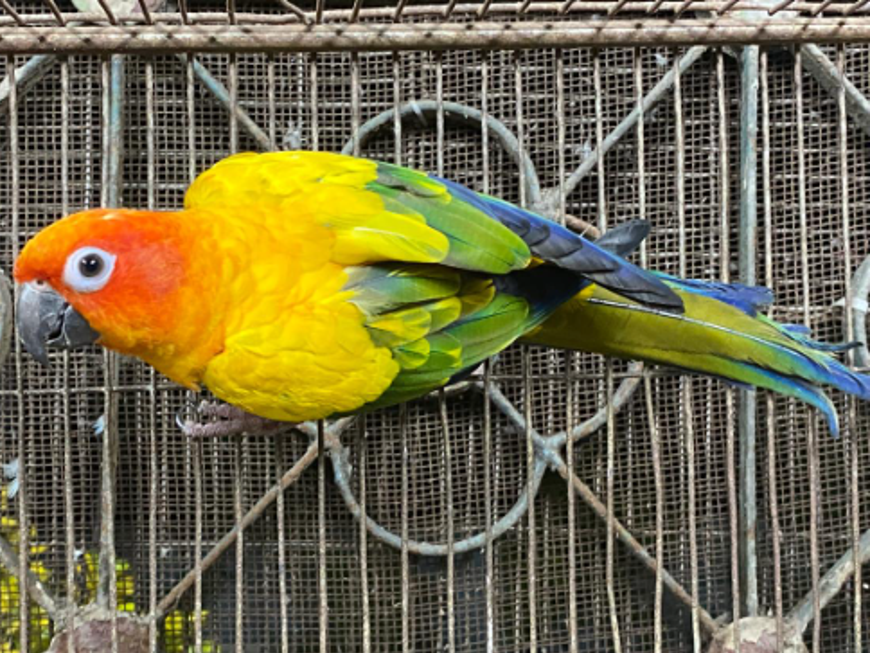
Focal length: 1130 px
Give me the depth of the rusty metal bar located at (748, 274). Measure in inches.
15.7 inches
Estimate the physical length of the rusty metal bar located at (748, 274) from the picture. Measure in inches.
7.9 inches
